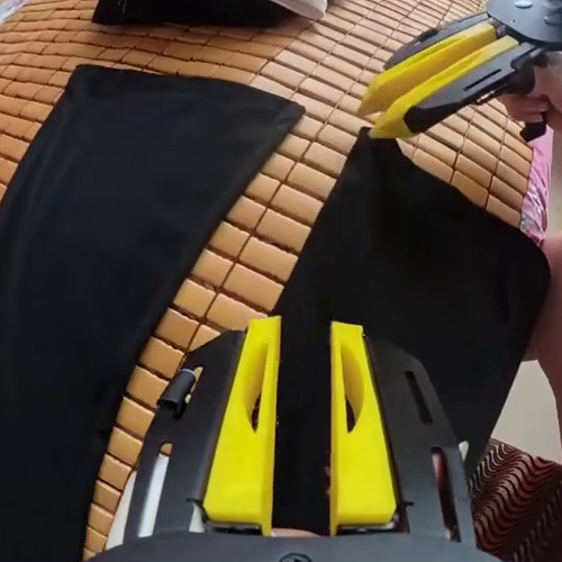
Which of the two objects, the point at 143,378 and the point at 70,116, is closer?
the point at 143,378

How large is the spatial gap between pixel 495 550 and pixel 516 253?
48.1cm

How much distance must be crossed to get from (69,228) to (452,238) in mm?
367

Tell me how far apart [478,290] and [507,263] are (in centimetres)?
5.3

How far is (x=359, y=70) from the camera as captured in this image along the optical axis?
1.091ft

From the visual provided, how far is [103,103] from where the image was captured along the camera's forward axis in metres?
0.310

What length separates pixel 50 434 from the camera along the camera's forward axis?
8.77 inches

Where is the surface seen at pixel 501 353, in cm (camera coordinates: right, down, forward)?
(21.2, 6.5, 25.2)

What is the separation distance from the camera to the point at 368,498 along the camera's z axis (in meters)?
0.057

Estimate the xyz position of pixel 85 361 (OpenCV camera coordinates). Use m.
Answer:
(-0.170, 0.064, 0.240)

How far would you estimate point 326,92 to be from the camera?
1.043ft

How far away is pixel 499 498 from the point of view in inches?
15.66

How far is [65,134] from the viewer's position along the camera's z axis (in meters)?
0.299

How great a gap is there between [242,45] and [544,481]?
2.633ft

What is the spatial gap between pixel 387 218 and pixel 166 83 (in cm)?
28.7

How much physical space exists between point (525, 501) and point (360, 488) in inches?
22.99

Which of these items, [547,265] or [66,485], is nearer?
[66,485]

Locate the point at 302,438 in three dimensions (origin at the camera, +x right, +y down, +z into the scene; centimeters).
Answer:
(1.6, 12.2, 22.6)

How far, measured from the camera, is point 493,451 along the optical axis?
0.518 metres

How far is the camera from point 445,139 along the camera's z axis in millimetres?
311
